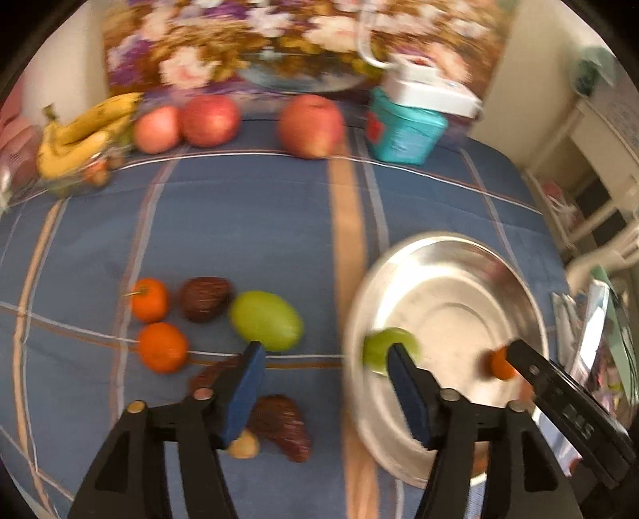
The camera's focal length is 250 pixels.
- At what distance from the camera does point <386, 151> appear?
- 264 millimeters
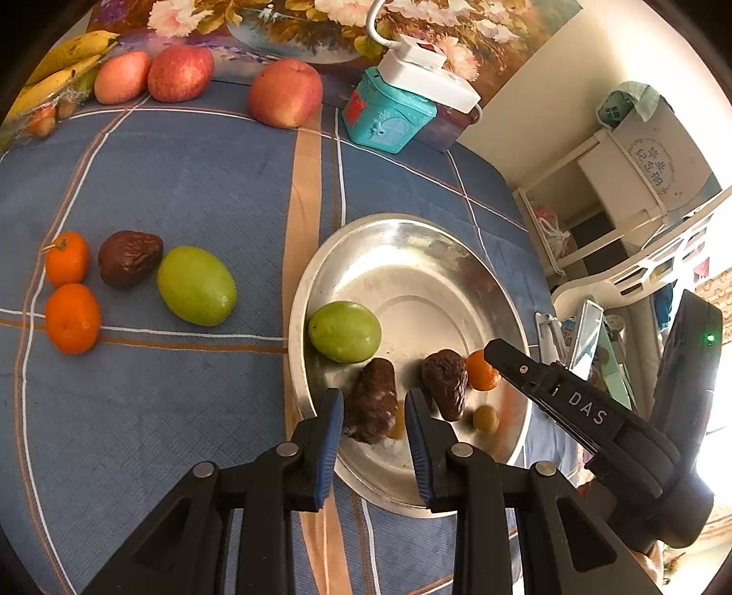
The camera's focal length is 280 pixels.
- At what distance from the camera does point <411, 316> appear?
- 229 millimeters
